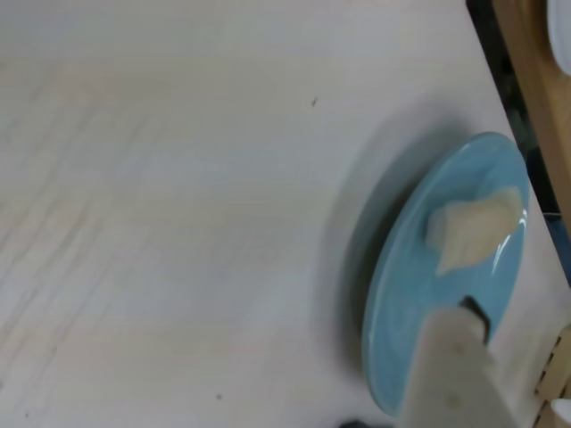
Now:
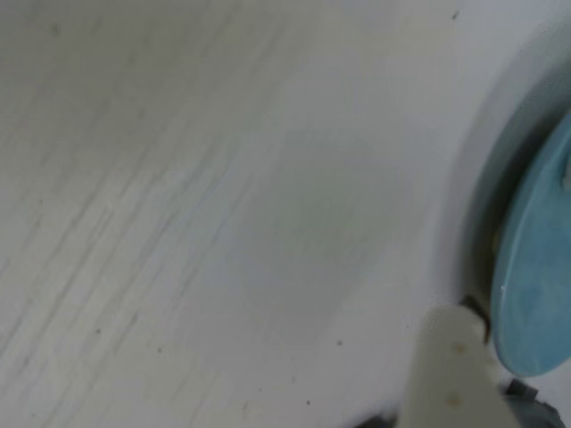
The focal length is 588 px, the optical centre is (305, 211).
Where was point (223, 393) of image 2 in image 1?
out of view
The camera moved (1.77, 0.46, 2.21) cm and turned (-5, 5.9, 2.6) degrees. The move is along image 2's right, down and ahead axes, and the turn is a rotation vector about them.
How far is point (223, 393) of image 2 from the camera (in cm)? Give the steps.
In image 1: out of view, so can't triangulate
Estimated depth ~ 20.8 cm
